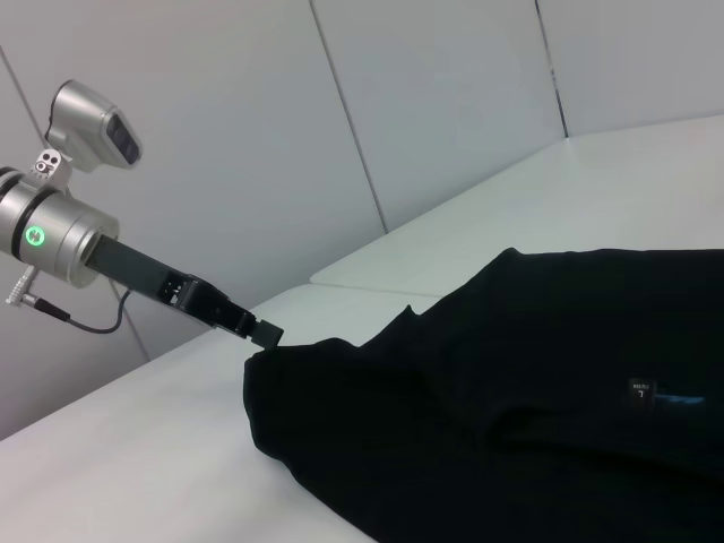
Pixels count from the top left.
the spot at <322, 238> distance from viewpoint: 101.5 centimeters
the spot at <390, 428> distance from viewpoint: 48.0 centimeters
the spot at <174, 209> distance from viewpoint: 91.0 centimeters
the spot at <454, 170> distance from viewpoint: 111.0 centimeters
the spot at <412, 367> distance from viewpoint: 55.3 centimeters
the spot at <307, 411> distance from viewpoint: 54.1 centimeters
